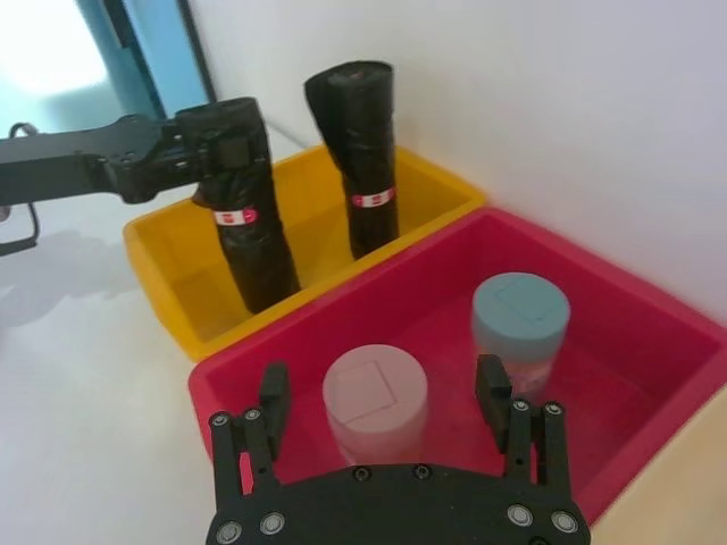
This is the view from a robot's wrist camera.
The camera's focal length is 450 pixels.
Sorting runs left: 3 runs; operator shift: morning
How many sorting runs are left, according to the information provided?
There are 3 runs left.
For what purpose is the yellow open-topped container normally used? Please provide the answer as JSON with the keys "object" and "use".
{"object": "yellow open-topped container", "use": "holding and organizing items"}
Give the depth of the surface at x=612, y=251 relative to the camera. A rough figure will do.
It's about 11 in away.
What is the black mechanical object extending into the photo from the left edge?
A robotic arm
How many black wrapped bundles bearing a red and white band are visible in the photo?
There are two black wrapped bundles with a red and white band.
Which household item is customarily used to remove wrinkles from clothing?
A clothes iron
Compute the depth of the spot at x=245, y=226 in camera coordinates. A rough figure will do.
12 in, roughly.
